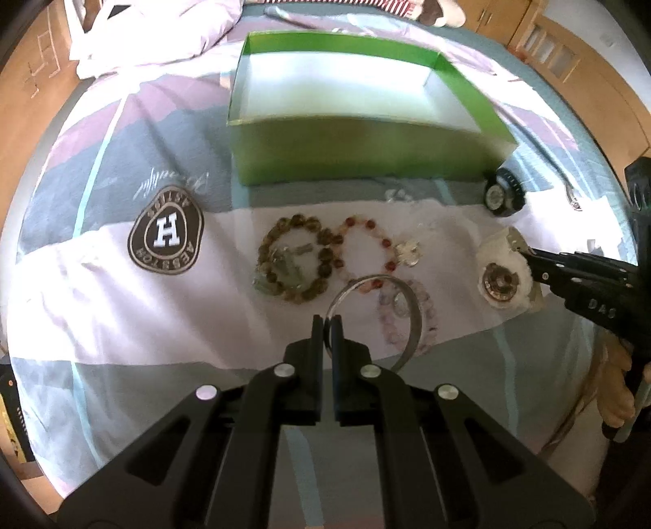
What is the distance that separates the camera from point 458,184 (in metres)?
0.24

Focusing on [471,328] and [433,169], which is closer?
[471,328]

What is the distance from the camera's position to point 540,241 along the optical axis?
233 millimetres

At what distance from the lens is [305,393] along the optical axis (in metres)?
0.07

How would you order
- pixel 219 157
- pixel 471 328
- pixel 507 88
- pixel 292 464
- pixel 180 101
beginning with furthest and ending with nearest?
pixel 507 88 > pixel 180 101 > pixel 219 157 > pixel 471 328 > pixel 292 464

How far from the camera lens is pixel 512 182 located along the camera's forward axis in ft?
0.80

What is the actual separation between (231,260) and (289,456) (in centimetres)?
15.3

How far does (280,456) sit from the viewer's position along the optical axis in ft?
0.44

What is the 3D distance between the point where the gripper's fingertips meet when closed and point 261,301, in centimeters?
6.3

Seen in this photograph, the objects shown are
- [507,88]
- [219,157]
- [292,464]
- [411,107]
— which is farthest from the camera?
[507,88]

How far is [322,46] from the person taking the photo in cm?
24.0

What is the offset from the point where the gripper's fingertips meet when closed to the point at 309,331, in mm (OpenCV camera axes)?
(-12, 16, 41)

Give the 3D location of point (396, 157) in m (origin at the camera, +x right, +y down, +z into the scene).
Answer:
(0.061, -0.087, 0.198)

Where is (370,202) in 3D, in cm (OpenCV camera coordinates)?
(3.9, -4.9, 21.5)

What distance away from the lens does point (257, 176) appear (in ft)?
0.64

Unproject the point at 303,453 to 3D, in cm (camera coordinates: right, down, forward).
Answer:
(-1.6, 13.7, 13.7)

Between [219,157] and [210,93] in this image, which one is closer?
[219,157]

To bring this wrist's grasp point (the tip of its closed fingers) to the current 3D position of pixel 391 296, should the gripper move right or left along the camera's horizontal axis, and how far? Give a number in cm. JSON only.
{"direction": "right", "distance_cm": 5.1}

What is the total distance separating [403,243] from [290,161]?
11.4 centimetres

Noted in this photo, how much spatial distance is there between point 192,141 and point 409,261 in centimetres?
24.6

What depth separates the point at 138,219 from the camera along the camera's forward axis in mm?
182

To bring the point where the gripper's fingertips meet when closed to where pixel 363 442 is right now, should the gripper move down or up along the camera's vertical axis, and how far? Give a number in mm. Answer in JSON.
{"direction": "down", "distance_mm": 98}

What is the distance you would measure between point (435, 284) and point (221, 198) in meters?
0.20

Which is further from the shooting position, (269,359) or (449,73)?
(449,73)

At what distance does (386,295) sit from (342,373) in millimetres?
120

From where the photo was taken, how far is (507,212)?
224 millimetres

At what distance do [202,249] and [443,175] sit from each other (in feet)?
0.78
